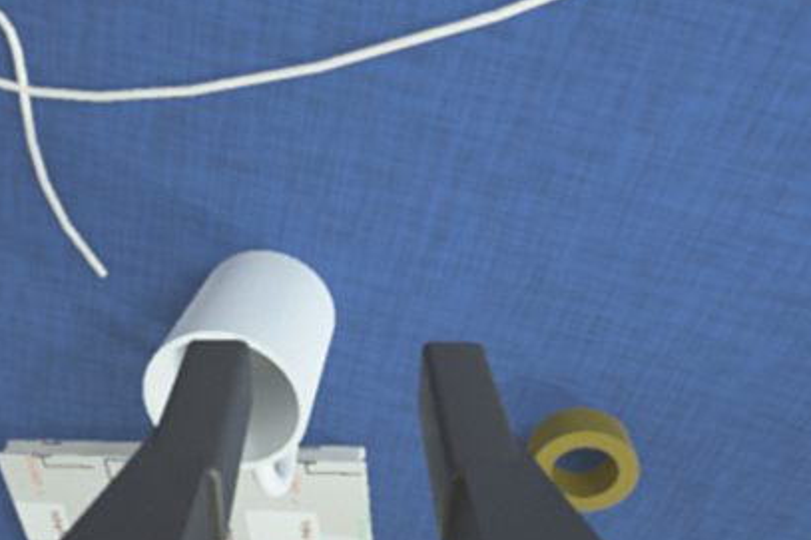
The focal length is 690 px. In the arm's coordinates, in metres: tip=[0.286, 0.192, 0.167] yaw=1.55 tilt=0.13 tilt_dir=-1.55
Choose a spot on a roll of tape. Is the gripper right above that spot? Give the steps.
Roll of tape: pixel (592, 481)
Where the gripper would land: (401, 103)
Offset right in the picture ≈ 0.108 m
Offset up in the picture ≈ -0.181 m
Picture right, in the arm's axes = (cos(yaw), sin(yaw)) = (cos(1.55), sin(1.55)) = (0.021, 1.000)
Picture up, in the arm's axes = (-sin(yaw), cos(yaw)) = (-1.000, 0.021)
Move = offset right × picture right + offset up × picture up = 0.108 × (0.021, 1.000) + (-0.181) × (-1.000, 0.021) = (0.183, 0.104) m
New position = tip + move = (0.286, 0.192) + (0.183, 0.104) = (0.469, 0.296) m
Length of the move = √(0.183² + 0.104²) = 0.210 m
Lined up (within 0.02 m)? 0.210 ≥ 0.02, so no
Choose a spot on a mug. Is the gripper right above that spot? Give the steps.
Mug: pixel (273, 323)
Where the gripper would land: (401, 103)
Offset right in the picture ≈ -0.042 m
Offset up in the picture ≈ -0.075 m
Picture right, in the arm's axes = (cos(yaw), sin(yaw)) = (cos(1.55), sin(1.55)) = (0.021, 1.000)
Picture up, in the arm's axes = (-sin(yaw), cos(yaw)) = (-1.000, 0.021)
Move = offset right × picture right + offset up × picture up = -0.042 × (0.021, 1.000) + (-0.075) × (-1.000, 0.021) = (0.074, -0.044) m
New position = tip + move = (0.286, 0.192) + (0.074, -0.044) = (0.360, 0.148) m
Length of the move = √(0.074² + (-0.044)²) = 0.086 m
Lined up (within 0.02 m)? 0.086 ≥ 0.02, so no
